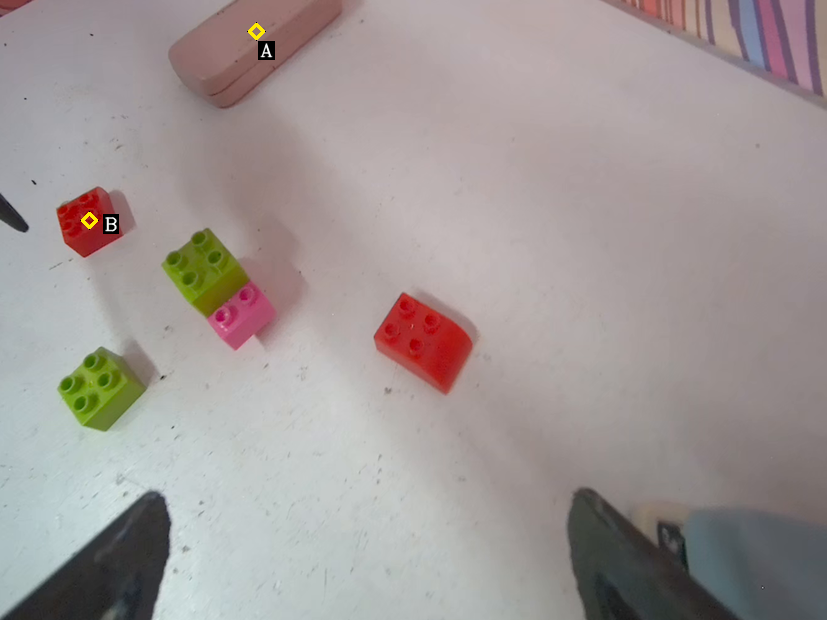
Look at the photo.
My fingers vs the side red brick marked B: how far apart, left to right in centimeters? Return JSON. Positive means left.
{"left_cm": 20.4}
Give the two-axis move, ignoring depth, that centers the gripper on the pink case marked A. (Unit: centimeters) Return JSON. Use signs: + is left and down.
{"left_cm": 10.4, "down_cm": -10.4}
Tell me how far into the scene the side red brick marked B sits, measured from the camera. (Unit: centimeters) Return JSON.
{"value_cm": 29.7}
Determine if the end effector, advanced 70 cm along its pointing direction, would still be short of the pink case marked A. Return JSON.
{"value": false}
